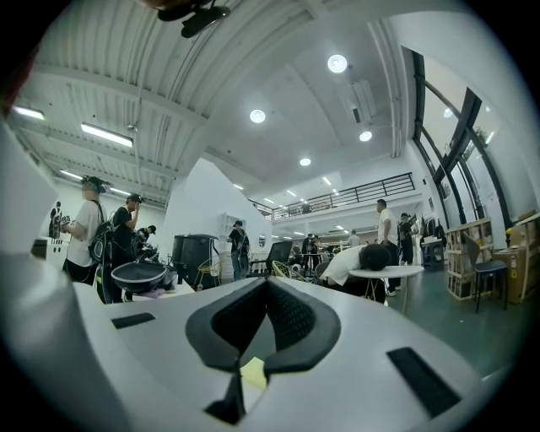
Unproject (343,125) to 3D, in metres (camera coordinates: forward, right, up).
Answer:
(3.859, 2.816, 3.376)

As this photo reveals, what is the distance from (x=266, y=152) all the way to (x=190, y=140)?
4315 mm

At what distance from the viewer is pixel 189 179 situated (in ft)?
9.21

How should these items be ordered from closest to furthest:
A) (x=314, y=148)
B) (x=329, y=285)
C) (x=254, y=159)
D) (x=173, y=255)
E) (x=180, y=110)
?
(x=329, y=285)
(x=180, y=110)
(x=173, y=255)
(x=314, y=148)
(x=254, y=159)

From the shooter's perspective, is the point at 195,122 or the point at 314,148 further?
the point at 314,148

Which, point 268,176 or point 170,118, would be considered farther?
point 268,176

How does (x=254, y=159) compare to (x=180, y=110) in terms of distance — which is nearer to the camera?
(x=180, y=110)

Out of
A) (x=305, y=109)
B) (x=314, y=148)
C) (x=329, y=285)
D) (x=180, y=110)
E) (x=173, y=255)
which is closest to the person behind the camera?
(x=329, y=285)

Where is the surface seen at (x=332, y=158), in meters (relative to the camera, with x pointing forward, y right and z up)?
(5.481, 2.994, 2.686)

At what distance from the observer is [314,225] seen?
592.1 centimetres

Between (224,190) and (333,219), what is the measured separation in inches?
176.51

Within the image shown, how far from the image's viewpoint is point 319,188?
644.5 centimetres

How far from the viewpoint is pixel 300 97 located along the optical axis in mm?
3182

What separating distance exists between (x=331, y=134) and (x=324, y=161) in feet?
4.87

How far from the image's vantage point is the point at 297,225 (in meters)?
5.96

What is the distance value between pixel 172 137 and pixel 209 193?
71.49 inches

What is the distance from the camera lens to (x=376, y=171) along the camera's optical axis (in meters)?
4.39

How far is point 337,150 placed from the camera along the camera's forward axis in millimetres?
5176

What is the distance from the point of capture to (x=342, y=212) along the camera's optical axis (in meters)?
4.84

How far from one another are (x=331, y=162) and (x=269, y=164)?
10.150 ft

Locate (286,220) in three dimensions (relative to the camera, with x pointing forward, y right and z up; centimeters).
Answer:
(621.1, 82.4, -32.7)

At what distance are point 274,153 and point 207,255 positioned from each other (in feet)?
17.16

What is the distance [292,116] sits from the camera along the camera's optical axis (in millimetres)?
3870
